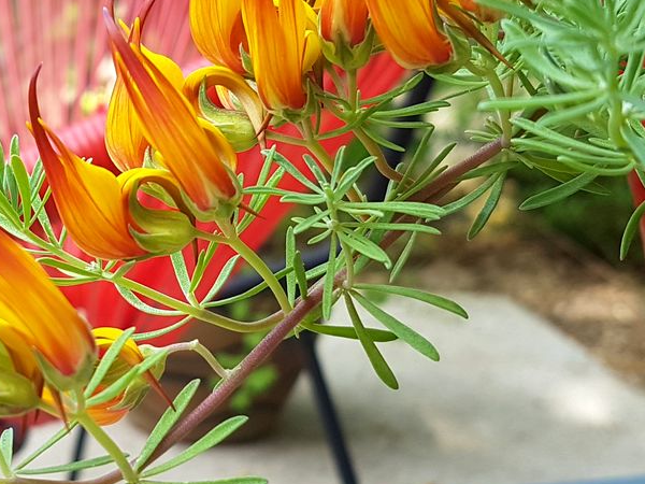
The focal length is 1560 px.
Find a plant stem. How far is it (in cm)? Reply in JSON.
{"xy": [313, 305], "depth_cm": 27.1}
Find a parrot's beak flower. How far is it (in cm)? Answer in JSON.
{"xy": [275, 25], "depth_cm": 25.3}
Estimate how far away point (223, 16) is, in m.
0.268
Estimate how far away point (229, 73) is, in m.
0.271
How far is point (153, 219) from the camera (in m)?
0.256
